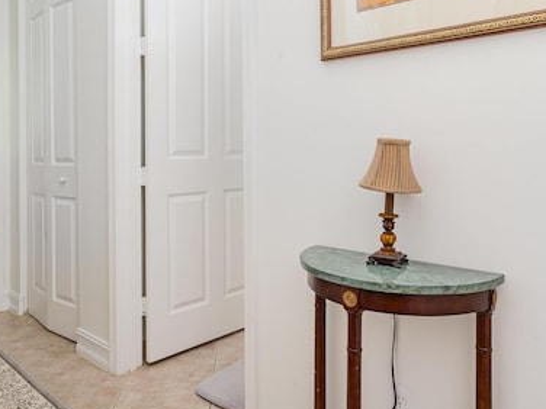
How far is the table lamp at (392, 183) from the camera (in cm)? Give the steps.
Edges: (384, 138), (398, 265)
Physical size ≈ 32.6 cm
Apparent size = √((398 - 384)² + (265 - 138)²) = 128 px
Focal length ≈ 450 px
Distance = focal length × physical size / apparent size = 450 × 32.6 / 128 = 114.6 cm
